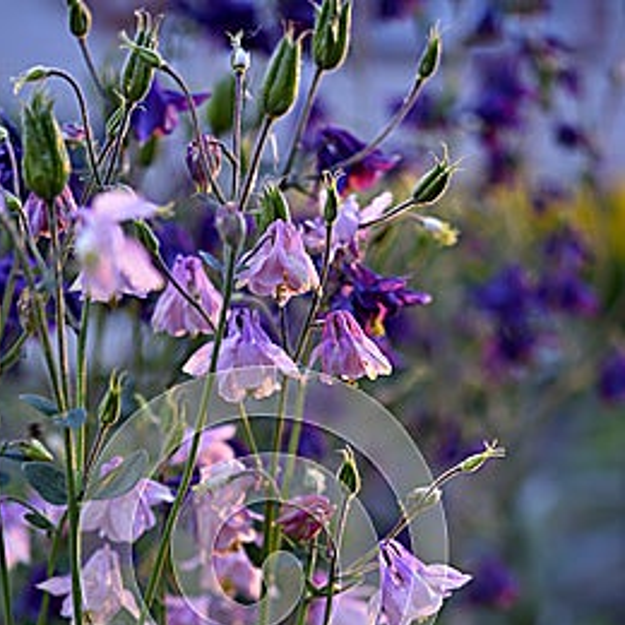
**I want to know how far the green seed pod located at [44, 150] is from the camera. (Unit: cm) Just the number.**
61.2

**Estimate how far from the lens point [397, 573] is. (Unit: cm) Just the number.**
66.2

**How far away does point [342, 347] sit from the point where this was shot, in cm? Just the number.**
67.7

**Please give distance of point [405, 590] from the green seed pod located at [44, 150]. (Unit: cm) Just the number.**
15.4

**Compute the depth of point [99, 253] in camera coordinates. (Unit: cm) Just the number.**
57.7

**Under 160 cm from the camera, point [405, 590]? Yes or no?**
yes

